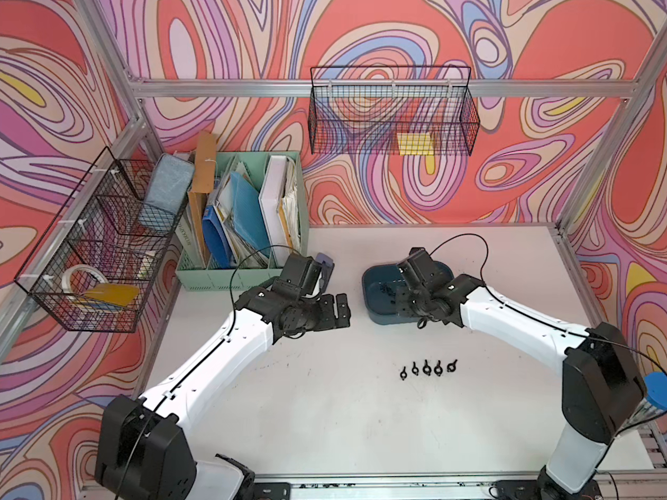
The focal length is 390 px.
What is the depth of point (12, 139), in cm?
61.9
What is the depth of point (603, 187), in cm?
107.6
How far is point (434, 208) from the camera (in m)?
1.223
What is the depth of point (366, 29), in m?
0.845
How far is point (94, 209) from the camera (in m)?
0.763
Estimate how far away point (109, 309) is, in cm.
65.0
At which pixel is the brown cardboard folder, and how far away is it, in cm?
(204, 168), 89.9 cm
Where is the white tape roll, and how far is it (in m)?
(102, 279), 0.746 m
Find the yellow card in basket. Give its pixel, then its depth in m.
(119, 295), 0.688 m
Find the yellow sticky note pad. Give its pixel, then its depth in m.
(411, 146), 0.844 m
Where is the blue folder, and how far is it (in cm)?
(250, 228), 97.9 cm
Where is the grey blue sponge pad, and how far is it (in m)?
(174, 175), 0.822 m
